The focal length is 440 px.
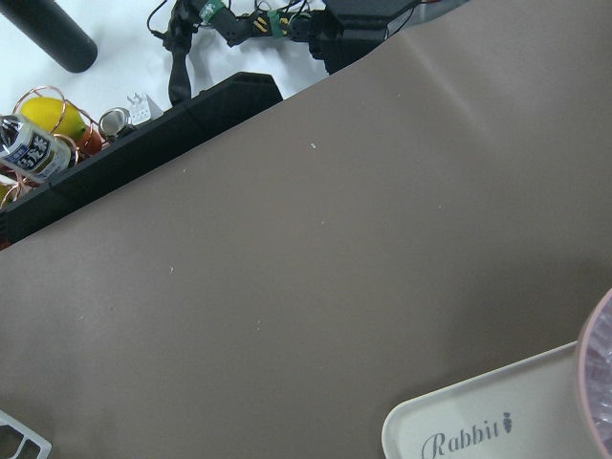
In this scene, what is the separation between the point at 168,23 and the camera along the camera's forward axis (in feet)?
2.00

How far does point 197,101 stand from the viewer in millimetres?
498

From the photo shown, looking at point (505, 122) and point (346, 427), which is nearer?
point (346, 427)

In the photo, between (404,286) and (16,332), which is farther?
(16,332)

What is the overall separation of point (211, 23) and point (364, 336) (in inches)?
17.58

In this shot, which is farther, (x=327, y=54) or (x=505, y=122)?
(x=327, y=54)

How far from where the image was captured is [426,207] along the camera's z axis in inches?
18.26

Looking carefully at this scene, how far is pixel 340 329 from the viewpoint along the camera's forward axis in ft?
1.46

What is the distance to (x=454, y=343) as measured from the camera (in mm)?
421

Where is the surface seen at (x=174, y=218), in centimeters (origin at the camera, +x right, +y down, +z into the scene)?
(-15.4, -1.6, 51.9)

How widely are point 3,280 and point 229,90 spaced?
0.36 meters

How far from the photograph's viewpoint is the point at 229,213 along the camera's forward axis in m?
0.51

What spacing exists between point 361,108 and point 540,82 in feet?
0.63

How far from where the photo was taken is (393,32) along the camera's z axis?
540mm

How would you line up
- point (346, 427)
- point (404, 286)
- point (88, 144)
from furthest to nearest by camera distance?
point (88, 144)
point (404, 286)
point (346, 427)

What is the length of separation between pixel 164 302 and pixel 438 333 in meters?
0.29

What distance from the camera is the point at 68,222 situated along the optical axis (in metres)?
0.55

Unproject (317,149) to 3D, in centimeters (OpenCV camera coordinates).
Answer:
(1.3, -9.4, 50.8)

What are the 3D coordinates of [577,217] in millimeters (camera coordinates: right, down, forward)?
(263, -14, 431)

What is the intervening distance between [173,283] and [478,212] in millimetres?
335

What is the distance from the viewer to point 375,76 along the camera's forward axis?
0.52 meters

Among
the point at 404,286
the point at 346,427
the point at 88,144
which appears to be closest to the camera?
the point at 346,427

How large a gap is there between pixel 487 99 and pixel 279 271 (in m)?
0.29
